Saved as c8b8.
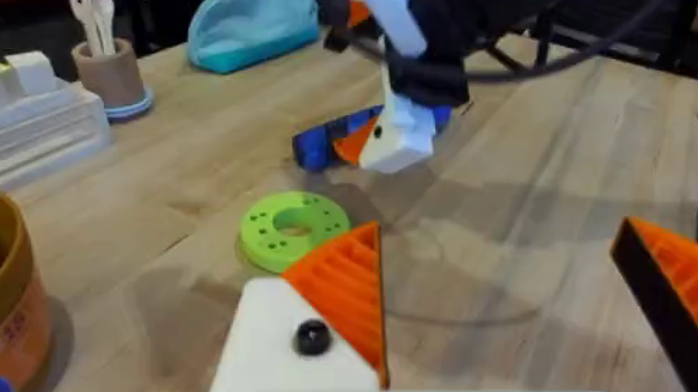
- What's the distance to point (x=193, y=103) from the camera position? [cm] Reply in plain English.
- It's about 61.8 centimetres away.
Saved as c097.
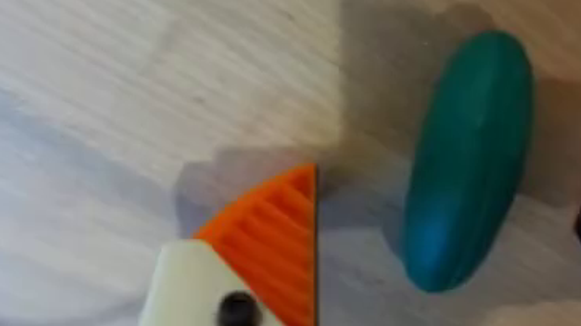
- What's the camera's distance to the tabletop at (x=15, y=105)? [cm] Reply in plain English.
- Roughly 18.4 centimetres.
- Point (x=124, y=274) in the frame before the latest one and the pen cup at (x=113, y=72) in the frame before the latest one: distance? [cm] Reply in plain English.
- Best guess: 25.6 centimetres.
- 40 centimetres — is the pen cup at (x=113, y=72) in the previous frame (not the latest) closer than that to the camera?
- no
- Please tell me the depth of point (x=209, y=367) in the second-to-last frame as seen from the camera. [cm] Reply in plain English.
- I'd say 32.7 centimetres.
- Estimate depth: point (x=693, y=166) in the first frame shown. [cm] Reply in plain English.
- Estimated at 56.9 centimetres.
